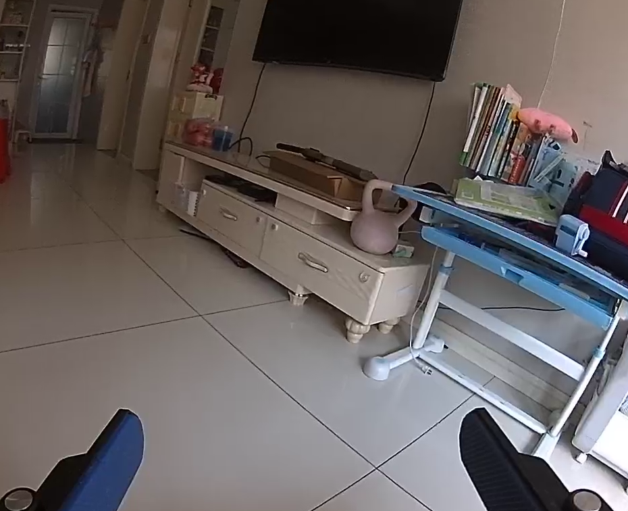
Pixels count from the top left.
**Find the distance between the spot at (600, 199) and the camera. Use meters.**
0.8 metres

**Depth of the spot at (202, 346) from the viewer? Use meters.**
1.2 metres

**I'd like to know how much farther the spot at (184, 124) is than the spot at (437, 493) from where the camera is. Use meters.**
1.6 metres

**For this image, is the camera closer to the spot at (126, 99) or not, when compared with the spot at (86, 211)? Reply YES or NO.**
NO

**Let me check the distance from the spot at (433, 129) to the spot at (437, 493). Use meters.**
1.3 metres

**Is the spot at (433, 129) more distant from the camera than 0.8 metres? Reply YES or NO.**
YES

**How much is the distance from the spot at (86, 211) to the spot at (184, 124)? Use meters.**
0.8 metres

